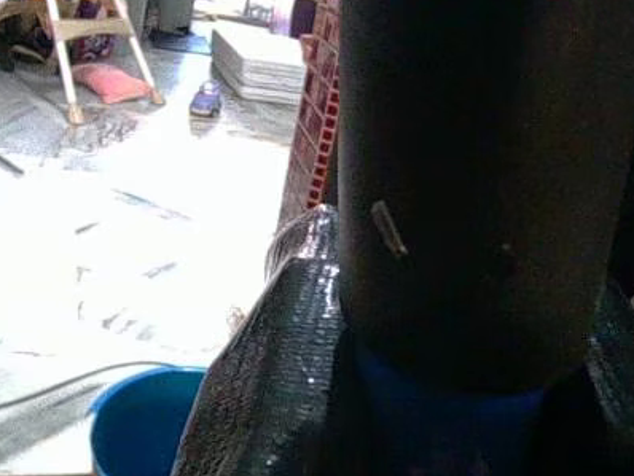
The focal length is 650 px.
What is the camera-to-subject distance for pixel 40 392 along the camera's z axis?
4.102 ft

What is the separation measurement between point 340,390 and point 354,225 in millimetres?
15

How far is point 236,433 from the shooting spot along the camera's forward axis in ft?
0.187

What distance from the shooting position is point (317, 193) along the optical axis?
0.947 meters

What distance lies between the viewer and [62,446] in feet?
3.790

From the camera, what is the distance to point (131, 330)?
1448mm

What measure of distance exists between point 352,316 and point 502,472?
2.1 centimetres

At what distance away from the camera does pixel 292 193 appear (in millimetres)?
1044

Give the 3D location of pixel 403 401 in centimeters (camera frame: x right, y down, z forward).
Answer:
(0.8, 1.5, 6.1)

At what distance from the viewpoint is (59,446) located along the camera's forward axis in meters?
1.154

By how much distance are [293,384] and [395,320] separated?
0.011 meters

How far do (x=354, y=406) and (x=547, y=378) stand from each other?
0.018 metres

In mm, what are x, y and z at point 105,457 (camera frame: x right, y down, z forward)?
(-282, 295, 919)

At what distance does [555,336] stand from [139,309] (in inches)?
60.03

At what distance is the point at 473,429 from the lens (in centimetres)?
6.1

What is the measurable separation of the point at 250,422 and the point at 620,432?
1.26 inches

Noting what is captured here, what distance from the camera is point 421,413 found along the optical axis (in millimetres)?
61

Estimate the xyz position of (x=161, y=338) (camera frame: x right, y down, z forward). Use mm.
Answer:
(-331, 214, 1445)
